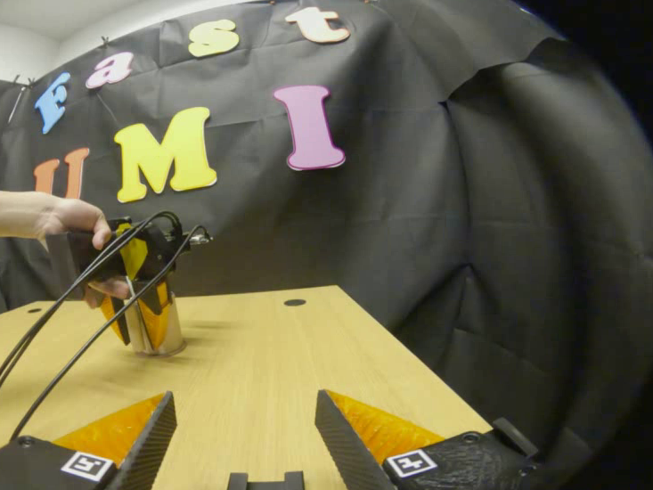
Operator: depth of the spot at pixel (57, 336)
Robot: About 39.2 centimetres from the camera.
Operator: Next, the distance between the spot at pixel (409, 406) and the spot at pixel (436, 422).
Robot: It comes to 4.1 centimetres.
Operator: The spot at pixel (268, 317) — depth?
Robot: Estimated at 57.3 centimetres.
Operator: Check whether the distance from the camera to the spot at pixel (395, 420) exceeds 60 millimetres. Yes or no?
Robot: Yes
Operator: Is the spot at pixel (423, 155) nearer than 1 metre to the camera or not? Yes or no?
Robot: Yes
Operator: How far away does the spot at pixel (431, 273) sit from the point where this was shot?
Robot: About 76.2 centimetres.
